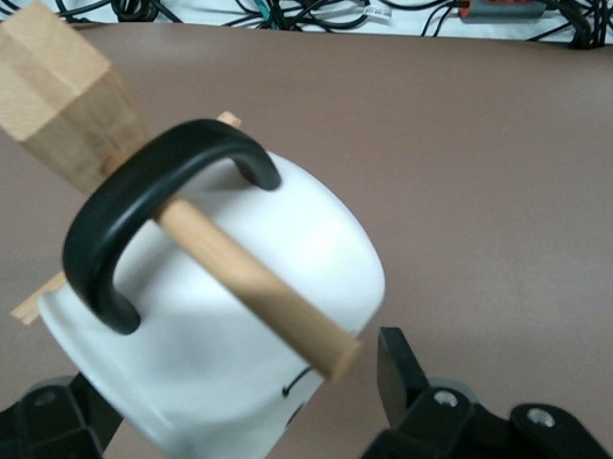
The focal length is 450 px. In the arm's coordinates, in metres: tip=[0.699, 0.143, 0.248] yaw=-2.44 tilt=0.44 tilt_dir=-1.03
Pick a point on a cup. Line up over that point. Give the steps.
Cup: at (191, 326)
Going straight down, the gripper lands at: (259, 355)
Error right in the image ≈ -0.019 m
Error up in the image ≈ 0.009 m
Image right, in the arm's axes = (cos(yaw), sin(yaw)) = (cos(-2.44), sin(-2.44)) = (-0.764, -0.645)
Image up, in the arm's axes = (-sin(yaw), cos(yaw)) = (0.645, -0.764)
Move = error right × image right + error up × image up = -0.019 × (-0.764, -0.645) + 0.009 × (0.645, -0.764) = (0.020, 0.005) m
New position = tip + move = (0.699, 0.143) + (0.020, 0.005) = (0.719, 0.148) m
Distance to move = √(0.020² + 0.005²) = 0.021 m
Lined up before the move (within 0.02 m)? 0.021 ≥ 0.02, so no
